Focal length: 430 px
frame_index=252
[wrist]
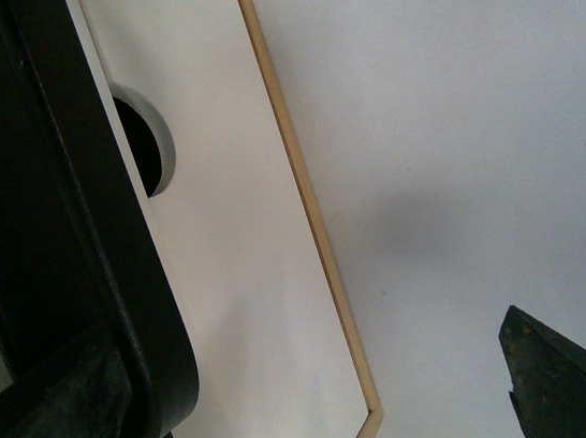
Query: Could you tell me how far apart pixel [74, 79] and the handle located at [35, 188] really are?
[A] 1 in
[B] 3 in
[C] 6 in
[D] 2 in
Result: [A]
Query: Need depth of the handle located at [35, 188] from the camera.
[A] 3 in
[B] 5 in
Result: [A]
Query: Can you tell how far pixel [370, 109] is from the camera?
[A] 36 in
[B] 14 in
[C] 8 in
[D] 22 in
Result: [C]
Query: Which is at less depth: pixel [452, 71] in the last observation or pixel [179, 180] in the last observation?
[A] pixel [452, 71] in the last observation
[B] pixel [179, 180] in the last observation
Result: [B]
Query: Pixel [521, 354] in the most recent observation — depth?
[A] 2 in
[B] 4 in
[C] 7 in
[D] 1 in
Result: [B]
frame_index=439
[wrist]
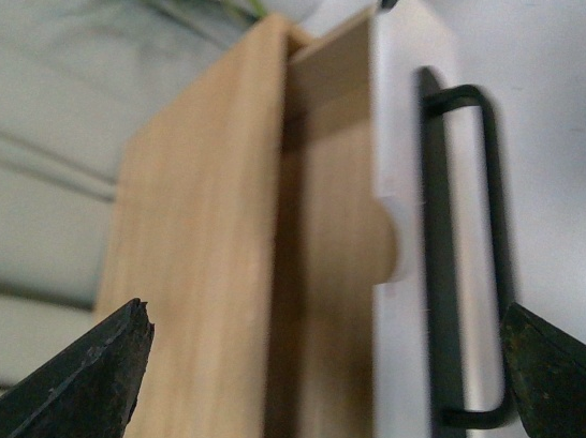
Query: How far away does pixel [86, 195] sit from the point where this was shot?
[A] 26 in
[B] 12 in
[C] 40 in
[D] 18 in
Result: [D]
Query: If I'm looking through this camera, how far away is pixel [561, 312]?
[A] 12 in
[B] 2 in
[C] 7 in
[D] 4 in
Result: [A]
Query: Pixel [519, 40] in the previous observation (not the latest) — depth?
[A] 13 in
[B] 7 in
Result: [B]
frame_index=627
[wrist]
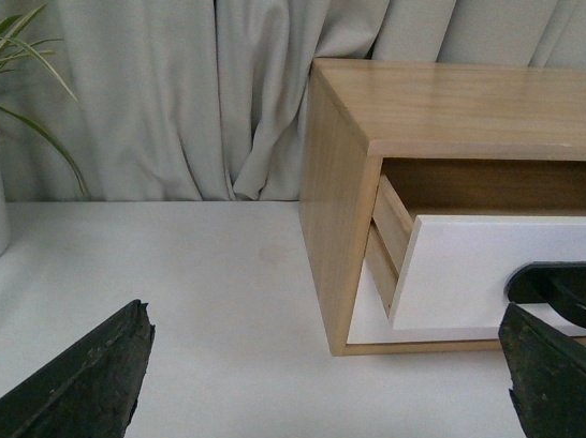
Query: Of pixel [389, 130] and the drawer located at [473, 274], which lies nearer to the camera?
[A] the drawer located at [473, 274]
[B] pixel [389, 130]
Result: [A]
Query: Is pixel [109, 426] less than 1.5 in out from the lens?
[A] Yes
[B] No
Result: [B]
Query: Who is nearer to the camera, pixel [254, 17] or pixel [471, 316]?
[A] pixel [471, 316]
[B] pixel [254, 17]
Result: [A]
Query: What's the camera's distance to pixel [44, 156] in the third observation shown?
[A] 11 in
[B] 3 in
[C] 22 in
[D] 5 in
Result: [C]
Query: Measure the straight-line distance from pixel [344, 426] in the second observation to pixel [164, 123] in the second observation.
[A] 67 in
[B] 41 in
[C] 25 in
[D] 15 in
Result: [D]
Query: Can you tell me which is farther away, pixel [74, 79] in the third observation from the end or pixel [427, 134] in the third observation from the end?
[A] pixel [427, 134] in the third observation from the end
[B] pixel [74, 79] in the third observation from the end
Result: [A]
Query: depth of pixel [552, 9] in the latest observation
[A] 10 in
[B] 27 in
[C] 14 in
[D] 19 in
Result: [D]
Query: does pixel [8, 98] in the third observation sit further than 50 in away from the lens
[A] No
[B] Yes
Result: [A]
